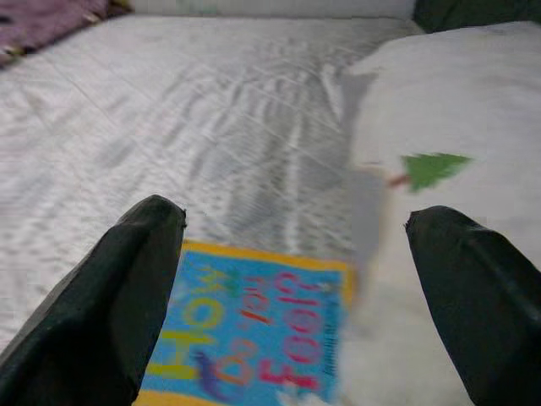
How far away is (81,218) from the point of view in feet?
1.343

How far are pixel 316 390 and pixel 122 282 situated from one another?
0.241 m

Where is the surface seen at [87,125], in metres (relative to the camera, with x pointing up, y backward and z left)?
(0.129, -0.605, 0.322)

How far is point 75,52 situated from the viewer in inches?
37.59

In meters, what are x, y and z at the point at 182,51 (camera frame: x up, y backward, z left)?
(0.410, -0.953, 0.245)

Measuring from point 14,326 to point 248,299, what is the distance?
7.99 inches

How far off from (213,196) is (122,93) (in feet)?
1.384

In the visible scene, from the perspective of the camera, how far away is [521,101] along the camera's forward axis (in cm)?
26.2

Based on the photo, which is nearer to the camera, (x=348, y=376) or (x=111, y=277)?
(x=111, y=277)

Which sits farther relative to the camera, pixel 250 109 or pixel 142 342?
pixel 250 109

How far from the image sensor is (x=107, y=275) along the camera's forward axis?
0.061 meters

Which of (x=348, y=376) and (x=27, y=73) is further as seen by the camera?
(x=27, y=73)

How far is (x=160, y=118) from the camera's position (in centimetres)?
62.2

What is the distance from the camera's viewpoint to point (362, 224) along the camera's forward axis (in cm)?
30.1

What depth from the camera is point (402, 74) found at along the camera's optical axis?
378 millimetres

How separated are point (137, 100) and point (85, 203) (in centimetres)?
32.8

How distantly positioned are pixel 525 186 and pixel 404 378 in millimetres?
139

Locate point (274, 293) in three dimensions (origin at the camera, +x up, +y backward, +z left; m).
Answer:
(-0.090, -0.326, -0.004)

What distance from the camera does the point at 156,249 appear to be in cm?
7.9

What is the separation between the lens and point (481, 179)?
0.230 metres

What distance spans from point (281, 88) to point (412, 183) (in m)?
0.524

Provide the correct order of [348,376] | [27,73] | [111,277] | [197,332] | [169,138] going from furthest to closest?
1. [27,73]
2. [169,138]
3. [197,332]
4. [348,376]
5. [111,277]

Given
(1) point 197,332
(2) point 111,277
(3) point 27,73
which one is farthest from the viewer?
(3) point 27,73
